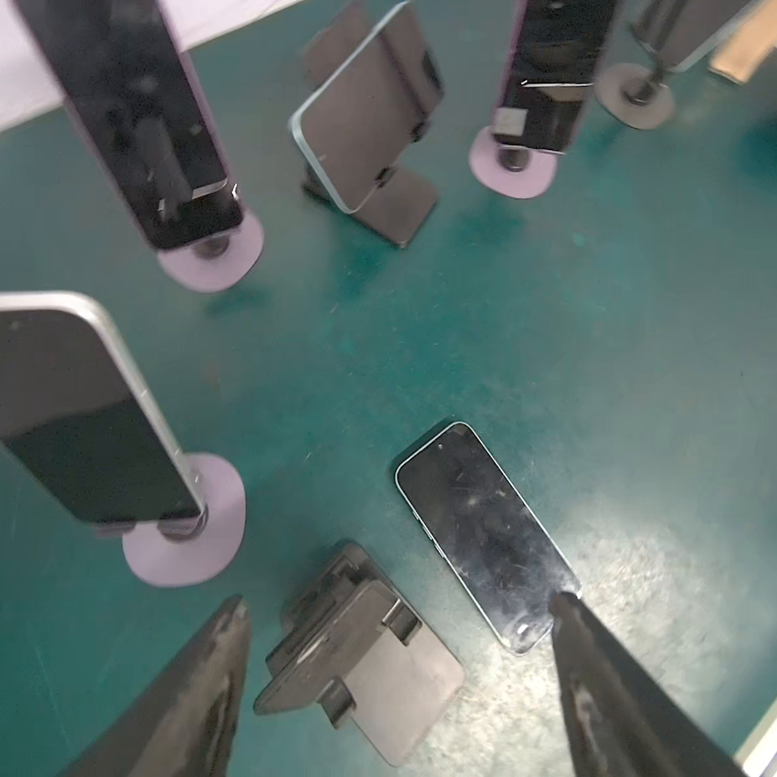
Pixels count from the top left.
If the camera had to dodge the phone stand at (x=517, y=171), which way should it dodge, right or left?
left
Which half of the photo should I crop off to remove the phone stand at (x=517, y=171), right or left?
right
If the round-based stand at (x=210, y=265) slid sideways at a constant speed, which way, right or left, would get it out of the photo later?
right
